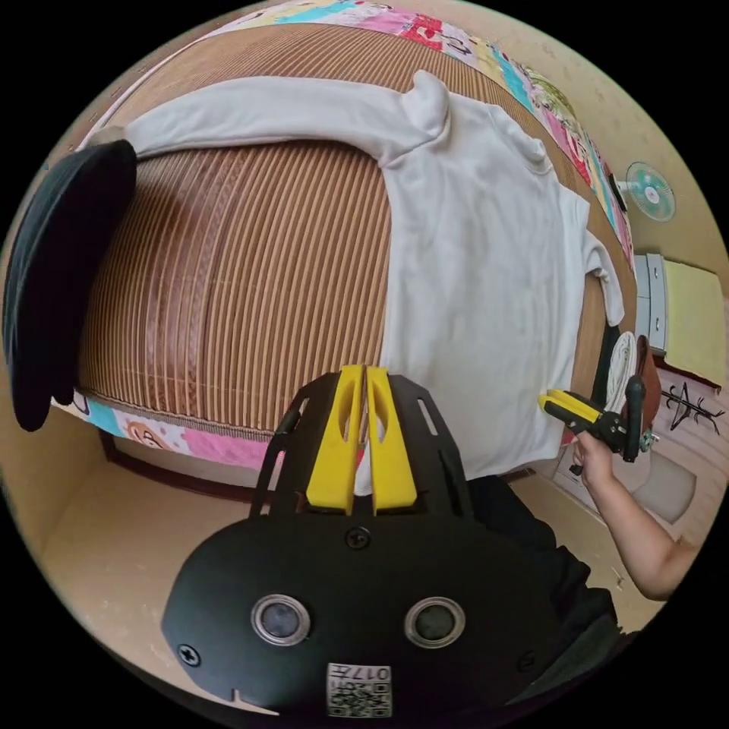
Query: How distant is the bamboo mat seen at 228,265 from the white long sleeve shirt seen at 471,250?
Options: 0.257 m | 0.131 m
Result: 0.257 m
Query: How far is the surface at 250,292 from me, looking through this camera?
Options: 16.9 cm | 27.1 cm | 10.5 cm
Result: 16.9 cm
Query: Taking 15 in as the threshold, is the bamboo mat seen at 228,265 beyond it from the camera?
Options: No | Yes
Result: No
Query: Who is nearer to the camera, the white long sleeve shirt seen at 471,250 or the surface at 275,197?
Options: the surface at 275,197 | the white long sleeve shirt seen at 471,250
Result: the surface at 275,197
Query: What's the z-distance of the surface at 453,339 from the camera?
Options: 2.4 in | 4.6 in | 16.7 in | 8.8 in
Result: 8.8 in
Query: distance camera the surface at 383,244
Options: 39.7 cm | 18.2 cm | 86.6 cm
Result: 18.2 cm
